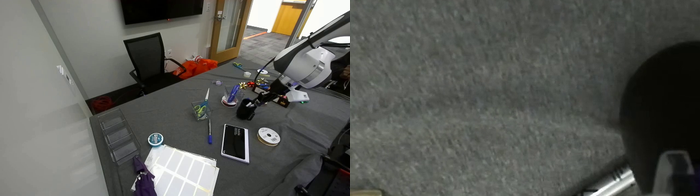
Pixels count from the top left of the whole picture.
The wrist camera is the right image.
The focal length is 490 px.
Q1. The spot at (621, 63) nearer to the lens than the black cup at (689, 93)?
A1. nope

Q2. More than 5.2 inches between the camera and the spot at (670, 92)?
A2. yep

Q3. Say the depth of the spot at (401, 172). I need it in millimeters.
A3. 284 millimeters or so.

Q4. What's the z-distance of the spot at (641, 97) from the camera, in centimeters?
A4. Its depth is about 24.3 centimeters.

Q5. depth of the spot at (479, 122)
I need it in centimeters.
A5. Approximately 27.3 centimeters.

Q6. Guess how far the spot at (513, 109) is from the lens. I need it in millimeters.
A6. It's 271 millimeters away.

